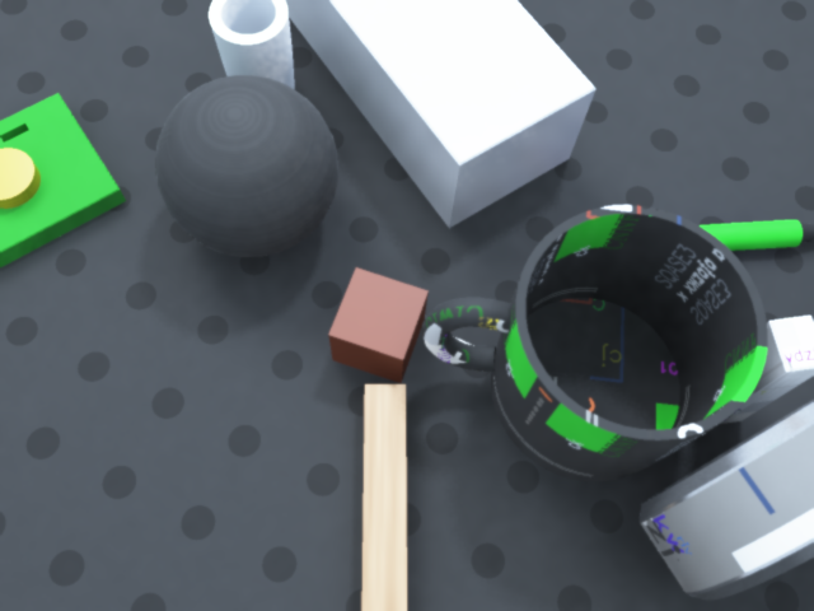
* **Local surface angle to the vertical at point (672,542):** 8°
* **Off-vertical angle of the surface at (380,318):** 90°
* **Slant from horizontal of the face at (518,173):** 90°
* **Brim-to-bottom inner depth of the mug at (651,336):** 68 mm
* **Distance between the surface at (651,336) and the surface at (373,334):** 114 mm
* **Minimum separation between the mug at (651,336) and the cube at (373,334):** 5 mm
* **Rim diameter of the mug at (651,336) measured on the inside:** 73 mm
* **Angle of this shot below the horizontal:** 67°
